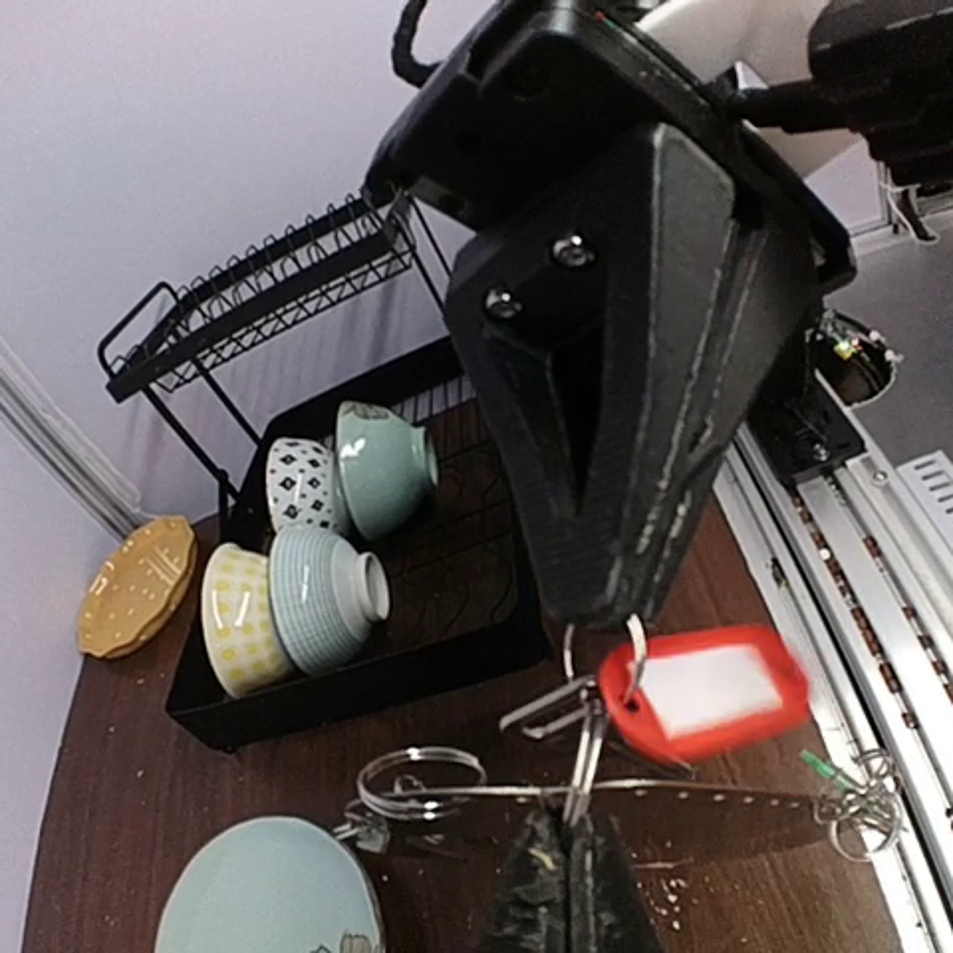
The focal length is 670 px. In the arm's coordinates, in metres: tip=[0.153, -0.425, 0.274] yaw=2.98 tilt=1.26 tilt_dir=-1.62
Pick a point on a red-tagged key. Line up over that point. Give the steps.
Red-tagged key: pixel (723, 689)
Where the gripper would land: below the image
Error right in the image ~ 0.027 m
Error up in the image ~ 0.021 m
Image right, in the arm's axes = (cos(yaw), sin(yaw)) = (cos(2.98), sin(2.98)) = (-0.987, 0.161)
Image up, in the arm's axes = (-sin(yaw), cos(yaw)) = (-0.161, -0.987)
Move = error right * image right + error up * image up = 0.027 * (-0.987, 0.161) + 0.021 * (-0.161, -0.987) = (-0.030, -0.016) m
Goal = tip + move = (0.153, -0.425) + (-0.030, -0.016) = (0.123, -0.441) m
Distance to move = sqrt((-0.030)**2 + (-0.016)**2) = 0.034 m
Lined up already (within 0.02 m)? 0.034 >= 0.02, so no
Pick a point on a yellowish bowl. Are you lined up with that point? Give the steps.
Yellowish bowl: pixel (251, 660)
Where the gripper would land: below the image
Error right in the image ~ -0.298 m
Error up in the image ~ 0.189 m
Image right, in the arm's axes = (cos(yaw), sin(yaw)) = (cos(2.98), sin(2.98)) = (-0.987, 0.161)
Image up, in the arm's axes = (-sin(yaw), cos(yaw)) = (-0.161, -0.987)
Move = error right * image right + error up * image up = -0.298 * (-0.987, 0.161) + 0.189 * (-0.161, -0.987) = (0.264, -0.235) m
Goal = tip + move = (0.153, -0.425) + (0.264, -0.235) = (0.417, -0.660) m
Distance to move = sqrt(0.264**2 + (-0.235)**2) = 0.353 m
Lined up (within 0.02 m)? 0.353 >= 0.02, so no
